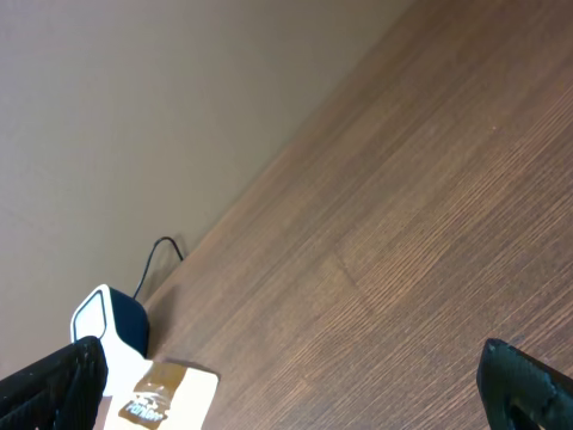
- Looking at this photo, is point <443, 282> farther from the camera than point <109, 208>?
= No
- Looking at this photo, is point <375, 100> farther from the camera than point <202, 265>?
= No
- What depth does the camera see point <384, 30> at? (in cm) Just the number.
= 59.4
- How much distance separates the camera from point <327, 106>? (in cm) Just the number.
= 57.8
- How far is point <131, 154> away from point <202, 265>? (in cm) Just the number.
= 19.3
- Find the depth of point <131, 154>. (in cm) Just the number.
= 57.1
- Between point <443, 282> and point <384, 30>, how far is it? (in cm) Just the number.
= 47.4
